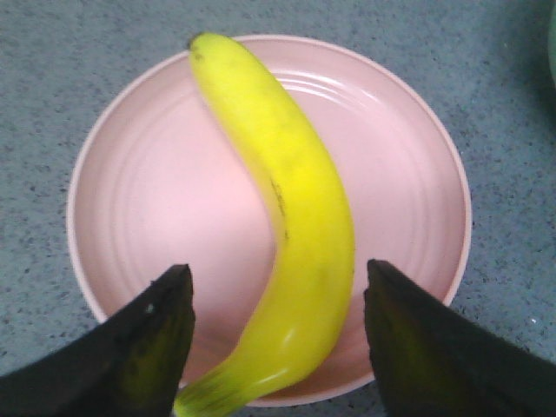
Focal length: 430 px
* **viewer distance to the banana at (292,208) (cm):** 19
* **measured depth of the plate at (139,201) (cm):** 23
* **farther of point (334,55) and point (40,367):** point (334,55)
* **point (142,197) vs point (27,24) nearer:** point (142,197)
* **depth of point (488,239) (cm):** 24
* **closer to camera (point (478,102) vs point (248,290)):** point (248,290)
